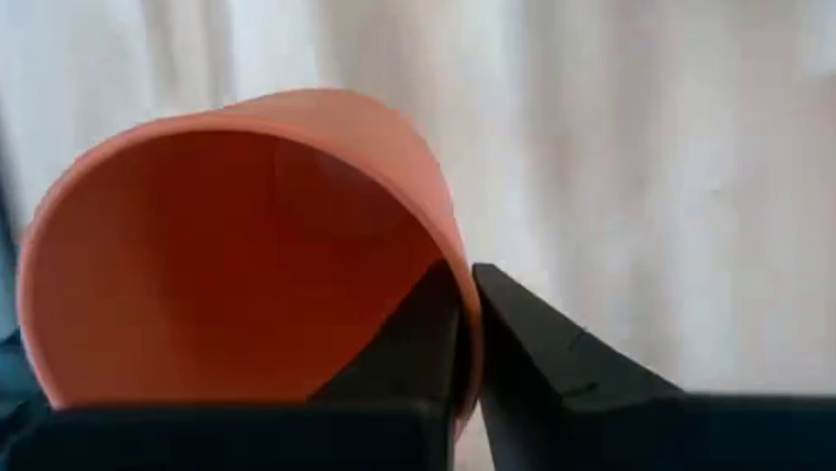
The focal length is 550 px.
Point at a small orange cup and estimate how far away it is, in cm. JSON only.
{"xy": [241, 231], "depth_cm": 15.0}
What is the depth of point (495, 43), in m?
0.25
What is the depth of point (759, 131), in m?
0.24
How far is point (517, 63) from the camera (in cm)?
25.4
